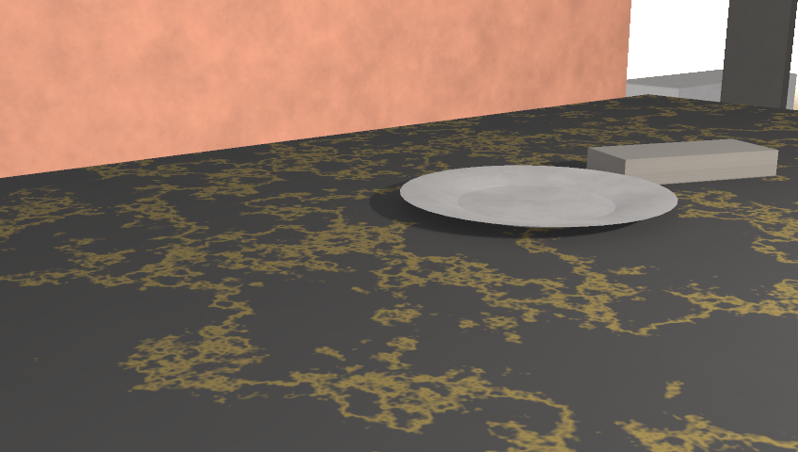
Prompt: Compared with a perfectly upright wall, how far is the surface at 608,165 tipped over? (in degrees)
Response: about 0°

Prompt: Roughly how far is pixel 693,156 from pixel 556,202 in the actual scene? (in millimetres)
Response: about 191 mm

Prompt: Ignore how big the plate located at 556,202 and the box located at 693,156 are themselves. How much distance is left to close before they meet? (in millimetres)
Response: about 4 mm

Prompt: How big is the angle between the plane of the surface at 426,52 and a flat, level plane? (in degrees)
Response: about 90°

